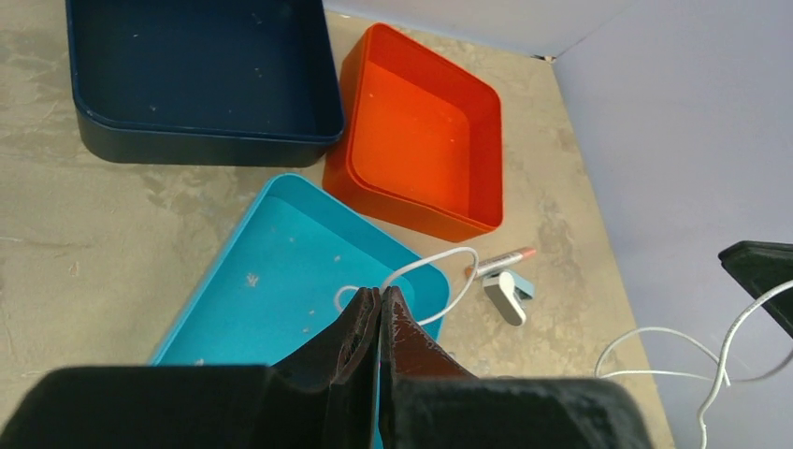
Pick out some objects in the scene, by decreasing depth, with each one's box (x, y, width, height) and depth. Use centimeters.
1. orange box: [323, 23, 180, 219]; 46.7 cm
2. black plastic part: [66, 0, 278, 167]; 36.1 cm
3. light blue tray: [151, 174, 299, 191]; 32.9 cm
4. black plastic part: [718, 241, 75, 97]; 17.3 cm

